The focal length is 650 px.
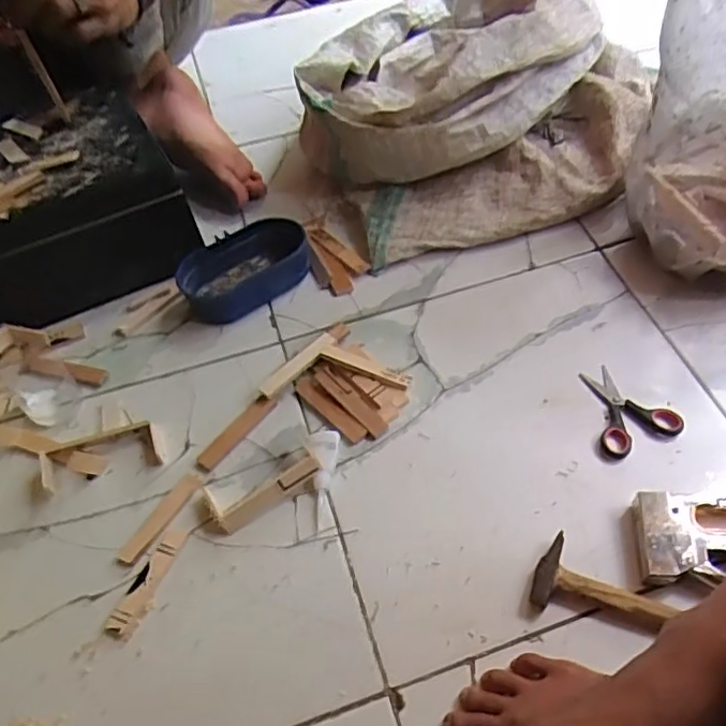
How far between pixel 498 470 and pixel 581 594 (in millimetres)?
144

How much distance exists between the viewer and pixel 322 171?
0.915 meters

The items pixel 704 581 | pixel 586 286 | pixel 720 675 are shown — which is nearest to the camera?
pixel 720 675

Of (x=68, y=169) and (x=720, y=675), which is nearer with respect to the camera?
(x=720, y=675)

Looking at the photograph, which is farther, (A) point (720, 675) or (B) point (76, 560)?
(B) point (76, 560)

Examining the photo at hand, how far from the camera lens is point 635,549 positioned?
53.1cm

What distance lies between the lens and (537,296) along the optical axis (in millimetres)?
749

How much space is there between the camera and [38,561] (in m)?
0.619

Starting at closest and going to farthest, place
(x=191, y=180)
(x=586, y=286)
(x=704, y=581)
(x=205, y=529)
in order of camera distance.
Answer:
(x=704, y=581)
(x=205, y=529)
(x=586, y=286)
(x=191, y=180)

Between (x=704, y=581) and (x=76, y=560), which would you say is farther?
(x=76, y=560)

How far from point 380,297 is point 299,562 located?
331 mm

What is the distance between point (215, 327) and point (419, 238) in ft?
0.863

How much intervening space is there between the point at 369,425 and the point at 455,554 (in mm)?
164

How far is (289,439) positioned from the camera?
2.175 ft

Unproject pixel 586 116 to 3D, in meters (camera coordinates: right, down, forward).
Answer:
(0.291, -0.317, 0.847)

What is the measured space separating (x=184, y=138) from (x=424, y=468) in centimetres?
52.8

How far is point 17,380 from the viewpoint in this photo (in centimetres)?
74.3

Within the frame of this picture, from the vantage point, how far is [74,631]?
22.08 inches

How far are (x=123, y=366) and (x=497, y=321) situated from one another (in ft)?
1.365

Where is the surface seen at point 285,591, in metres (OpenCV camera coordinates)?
(-0.066, 0.200, 0.559)

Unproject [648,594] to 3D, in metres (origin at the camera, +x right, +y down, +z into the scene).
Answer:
(0.242, 0.197, 0.509)

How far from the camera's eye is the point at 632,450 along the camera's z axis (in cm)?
59.6

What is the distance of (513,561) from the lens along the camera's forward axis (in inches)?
21.49
